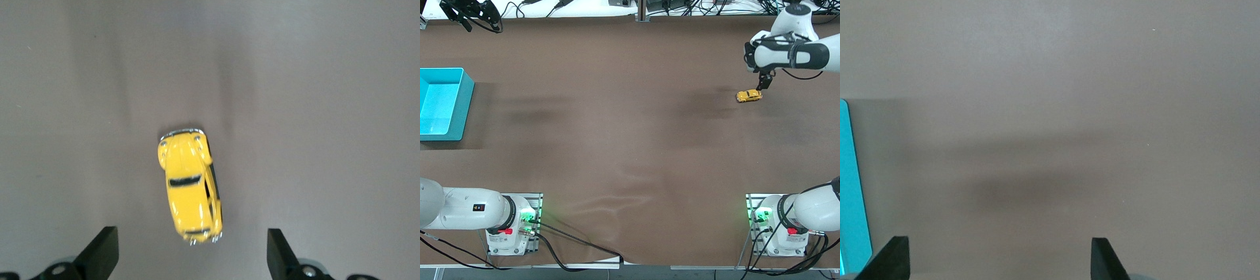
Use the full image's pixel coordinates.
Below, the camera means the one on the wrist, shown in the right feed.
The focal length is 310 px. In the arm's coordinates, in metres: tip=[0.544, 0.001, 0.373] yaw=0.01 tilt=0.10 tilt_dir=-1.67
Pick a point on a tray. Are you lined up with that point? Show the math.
Tray: pixel (848, 170)
Going straight down, the gripper lands at: (1017, 120)
Offset right in the image ≈ -0.286 m
Offset up in the image ≈ -0.071 m
Image right, in the arm's axes = (cos(yaw), sin(yaw)) = (cos(0.01), sin(0.01)) = (1.000, 0.010)
Image up, in the arm's axes = (-sin(yaw), cos(yaw)) = (-0.010, 1.000)
Move = offset right × image right + offset up × image up = -0.286 × (1.000, 0.010) + (-0.071) × (-0.010, 1.000) = (-0.285, -0.074) m
New position = tip + move = (0.544, 0.001) + (-0.285, -0.074) = (0.259, -0.073) m
Distance to move = √((-0.285)² + (-0.074)²) = 0.294 m
Lined up (within 0.02 m)? 0.294 ≥ 0.02, so no
